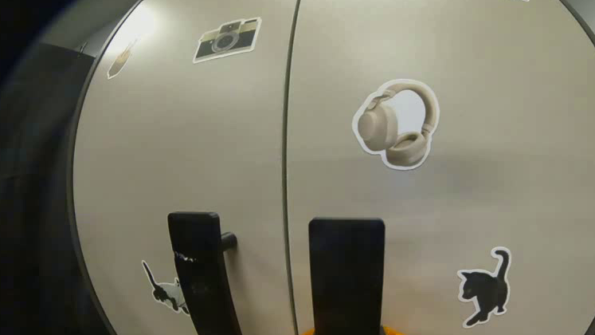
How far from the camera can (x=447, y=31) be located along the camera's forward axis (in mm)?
119

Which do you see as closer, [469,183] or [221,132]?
[469,183]

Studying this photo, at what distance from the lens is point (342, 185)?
0.131 metres

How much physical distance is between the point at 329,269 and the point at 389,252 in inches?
1.61

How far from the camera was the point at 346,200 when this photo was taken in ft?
0.425

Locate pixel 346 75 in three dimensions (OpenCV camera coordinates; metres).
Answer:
(0.024, -0.060, 0.134)

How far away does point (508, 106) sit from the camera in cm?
10.7

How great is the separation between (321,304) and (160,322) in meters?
0.168

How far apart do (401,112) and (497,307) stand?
14.9cm

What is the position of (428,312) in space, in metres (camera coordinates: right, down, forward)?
(0.075, 0.095, 0.112)

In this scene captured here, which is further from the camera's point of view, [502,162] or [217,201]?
[217,201]

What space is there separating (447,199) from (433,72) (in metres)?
0.083

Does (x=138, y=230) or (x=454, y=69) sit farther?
(x=138, y=230)

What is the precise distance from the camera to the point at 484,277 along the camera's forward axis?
104mm

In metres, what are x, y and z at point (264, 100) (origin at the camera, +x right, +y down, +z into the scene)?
(-0.020, -0.044, 0.144)

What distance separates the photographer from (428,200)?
118 mm

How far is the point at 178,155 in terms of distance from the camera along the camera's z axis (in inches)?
6.23

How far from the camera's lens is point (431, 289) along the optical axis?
0.113m

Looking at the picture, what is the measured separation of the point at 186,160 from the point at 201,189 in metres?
0.024

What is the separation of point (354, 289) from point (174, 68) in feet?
0.671

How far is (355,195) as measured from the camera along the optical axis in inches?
5.06
